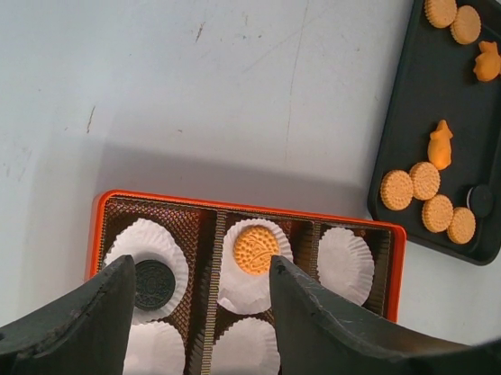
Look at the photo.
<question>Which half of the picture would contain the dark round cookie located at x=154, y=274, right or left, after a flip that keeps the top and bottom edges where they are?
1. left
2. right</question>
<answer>2</answer>
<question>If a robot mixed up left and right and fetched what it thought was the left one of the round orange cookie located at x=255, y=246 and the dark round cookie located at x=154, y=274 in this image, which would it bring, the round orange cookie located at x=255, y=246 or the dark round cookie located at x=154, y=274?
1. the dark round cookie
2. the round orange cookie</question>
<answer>2</answer>
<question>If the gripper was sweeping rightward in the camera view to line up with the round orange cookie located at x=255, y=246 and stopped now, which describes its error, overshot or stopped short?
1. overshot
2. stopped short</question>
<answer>2</answer>
